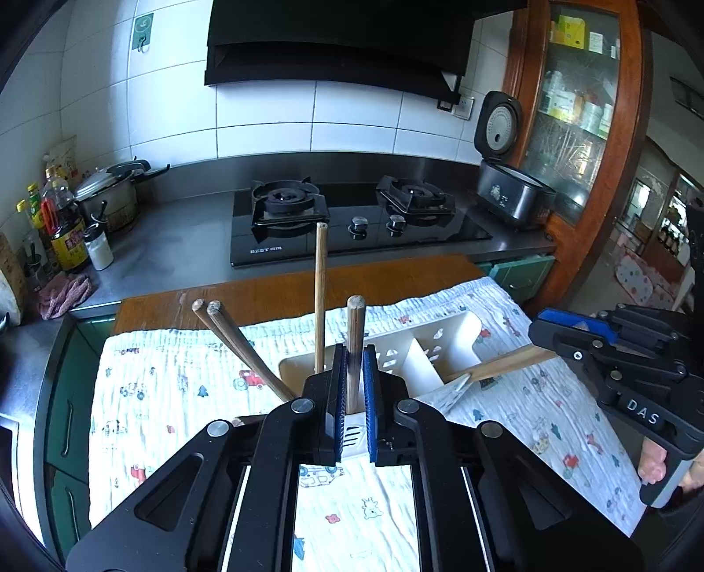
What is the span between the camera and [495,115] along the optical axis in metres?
0.80

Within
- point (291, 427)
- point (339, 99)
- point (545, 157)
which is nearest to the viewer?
point (291, 427)

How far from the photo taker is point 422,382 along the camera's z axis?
0.24m

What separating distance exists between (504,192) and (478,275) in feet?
1.54

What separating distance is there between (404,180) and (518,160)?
603mm

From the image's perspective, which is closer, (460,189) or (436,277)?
(436,277)

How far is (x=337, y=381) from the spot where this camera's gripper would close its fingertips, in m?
0.04

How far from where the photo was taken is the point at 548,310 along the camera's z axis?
0.15m

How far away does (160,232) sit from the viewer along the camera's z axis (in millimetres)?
599

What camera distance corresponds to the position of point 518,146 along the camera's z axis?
946 millimetres

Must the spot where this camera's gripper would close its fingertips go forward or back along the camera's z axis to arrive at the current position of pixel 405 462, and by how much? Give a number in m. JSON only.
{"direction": "back", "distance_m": 0.064}

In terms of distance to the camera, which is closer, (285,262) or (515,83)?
(285,262)

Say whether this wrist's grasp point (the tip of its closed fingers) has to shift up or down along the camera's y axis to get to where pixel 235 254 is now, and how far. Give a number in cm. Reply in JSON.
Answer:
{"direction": "up", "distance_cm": 10.1}

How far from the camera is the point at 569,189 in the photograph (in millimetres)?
824

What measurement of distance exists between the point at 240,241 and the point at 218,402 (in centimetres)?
40.1

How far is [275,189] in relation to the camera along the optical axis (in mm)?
754

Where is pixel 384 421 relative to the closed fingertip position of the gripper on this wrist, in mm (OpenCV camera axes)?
(9, 7, -56)

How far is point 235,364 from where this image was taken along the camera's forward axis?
0.34 meters

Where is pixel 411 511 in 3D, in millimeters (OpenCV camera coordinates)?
(60, 245, 212)

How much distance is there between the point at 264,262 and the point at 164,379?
0.32 meters

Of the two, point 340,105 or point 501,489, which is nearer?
point 501,489

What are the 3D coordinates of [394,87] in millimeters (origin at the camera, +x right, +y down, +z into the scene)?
(136, -674, 746)

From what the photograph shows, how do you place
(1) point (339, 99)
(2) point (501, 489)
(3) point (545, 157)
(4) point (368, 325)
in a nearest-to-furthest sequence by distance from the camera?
(2) point (501, 489) → (4) point (368, 325) → (1) point (339, 99) → (3) point (545, 157)

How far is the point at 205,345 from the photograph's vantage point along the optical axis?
353 mm

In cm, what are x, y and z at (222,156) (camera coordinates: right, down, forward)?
(-44.9, -43.4, 76.9)

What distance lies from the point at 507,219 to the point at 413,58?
666 millimetres

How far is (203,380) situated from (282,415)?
12.29 inches
